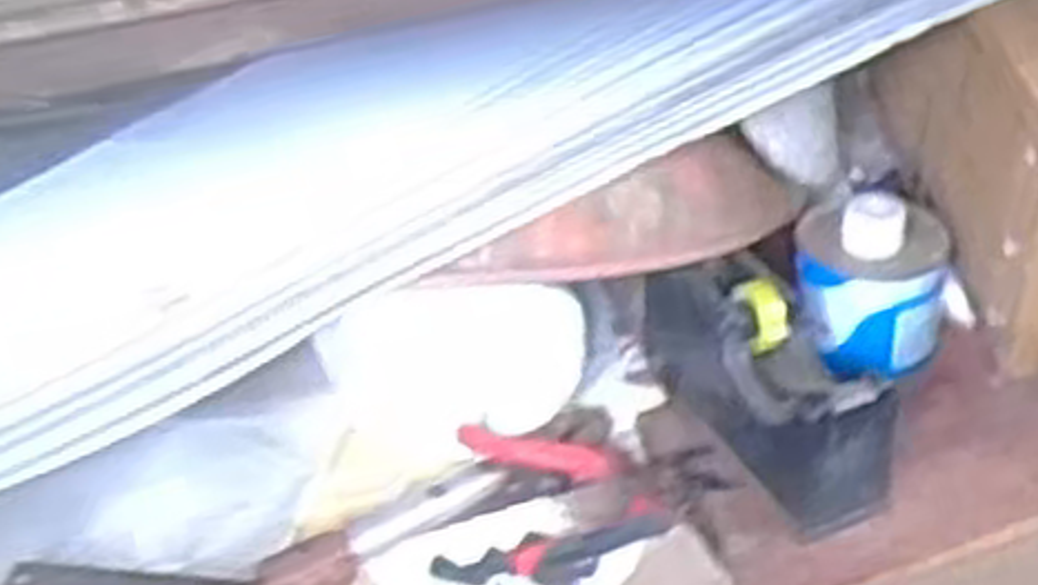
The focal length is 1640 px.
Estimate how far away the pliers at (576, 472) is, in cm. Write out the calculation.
Edge pixels: (459, 430), (713, 546)
True span across the view ≈ 16.2 cm
Apparent span = sqrt((713 - 459)^2 + (546 - 430)^2) = 279 px
Distance = focal length * true span / apparent span = 1640 * 16.2 / 279 = 95.2 cm
